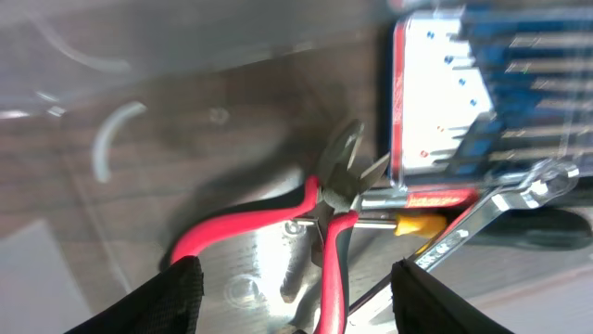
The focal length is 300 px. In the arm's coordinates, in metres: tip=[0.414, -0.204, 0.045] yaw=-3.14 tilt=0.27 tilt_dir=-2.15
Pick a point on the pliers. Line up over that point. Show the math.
Pliers: pixel (334, 186)
Where the gripper would land: (281, 217)
Gap right in the picture ≈ 0.018 m
Gap up in the picture ≈ 0.021 m
Picture right, in the arm's axes = (cos(yaw), sin(yaw)) = (cos(-3.14), sin(-3.14)) = (-1.000, -0.002)
Picture up, in the arm's axes = (-sin(yaw), cos(yaw)) = (0.002, -1.000)
Move = gap right * picture right + gap up * picture up = 0.018 * (-1.000, -0.002) + 0.021 * (0.002, -1.000) = (-0.018, -0.021) m
Goal = tip + move = (0.414, -0.204) + (-0.018, -0.021) = (0.396, -0.225) m
Length of the move = sqrt((-0.018)^2 + (-0.021)^2) = 0.028 m
Lined up to begin with (within 0.02 m)? 0.028 >= 0.02, so no
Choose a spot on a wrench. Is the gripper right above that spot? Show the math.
Wrench: pixel (550, 179)
Where the gripper would land: (281, 217)
Gap right in the picture ≈ 0.104 m
Gap up in the picture ≈ 0.025 m
Picture right, in the arm's axes = (cos(yaw), sin(yaw)) = (cos(-3.14), sin(-3.14)) = (-1.000, -0.002)
Picture up, in the arm's axes = (-sin(yaw), cos(yaw)) = (0.002, -1.000)
Move = gap right * picture right + gap up * picture up = 0.104 * (-1.000, -0.002) + 0.025 * (0.002, -1.000) = (-0.104, -0.025) m
Goal = tip + move = (0.414, -0.204) + (-0.104, -0.025) = (0.310, -0.229) m
Length of the move = sqrt((-0.104)^2 + (-0.025)^2) = 0.107 m
Lined up (within 0.02 m)? 0.107 >= 0.02, so no
